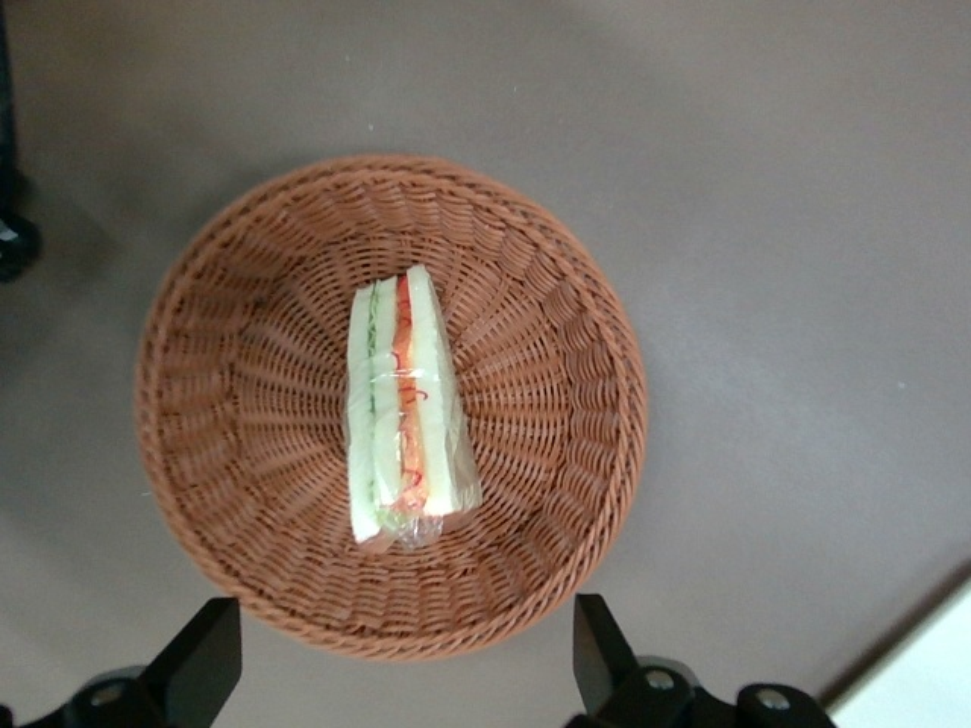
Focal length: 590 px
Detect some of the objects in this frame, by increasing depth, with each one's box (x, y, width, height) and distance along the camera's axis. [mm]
- wrapped sandwich: [347, 265, 135, 287], 266 mm
- brown wicker basket: [137, 156, 509, 504], 375 mm

